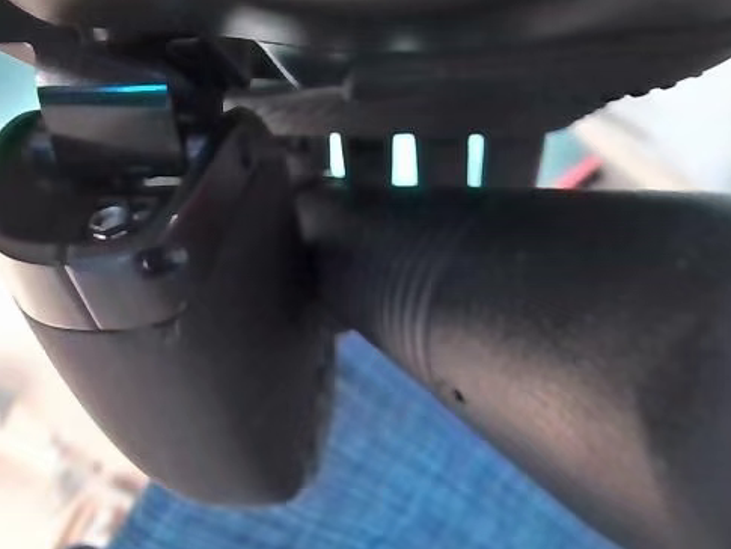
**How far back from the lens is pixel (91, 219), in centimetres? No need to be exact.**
It's about 6 centimetres away.

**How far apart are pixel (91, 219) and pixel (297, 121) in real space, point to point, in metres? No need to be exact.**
I'd say 0.04 metres.

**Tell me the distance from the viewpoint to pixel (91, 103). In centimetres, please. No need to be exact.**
The depth is 6 centimetres.

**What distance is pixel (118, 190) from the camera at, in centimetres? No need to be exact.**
6 centimetres from the camera.

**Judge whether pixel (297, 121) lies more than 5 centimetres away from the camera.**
yes

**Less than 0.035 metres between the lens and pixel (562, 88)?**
no

